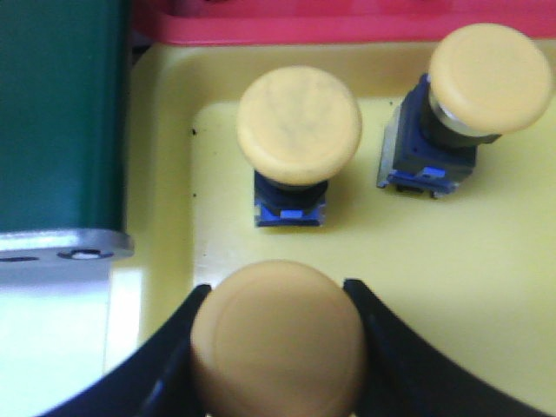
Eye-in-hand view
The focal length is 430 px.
(1) With the wrist camera held in place, toward which side should the yellow tray at pixel (462, 262) be moved to centre it horizontally in the image?
Solution: left
(2) Versus the yellow tray at pixel (462, 262), is the yellow button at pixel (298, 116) further right or further left in the image?
Solution: left
(3) Thinking about the yellow button, would the red tray at pixel (178, 22) need to go farther away from the camera or closer to the camera to end up in the same spot?
Solution: closer
(4) To get the yellow button over to the yellow tray at pixel (462, 262), would it have to move closer to the camera or farther from the camera?
Solution: farther
(5) In the picture, is the red tray at pixel (178, 22) further left or further right than the yellow button?
Solution: left
(6) With the gripper camera view in mind, would the yellow button be narrower than 89 mm? (yes/no)
Solution: Yes.
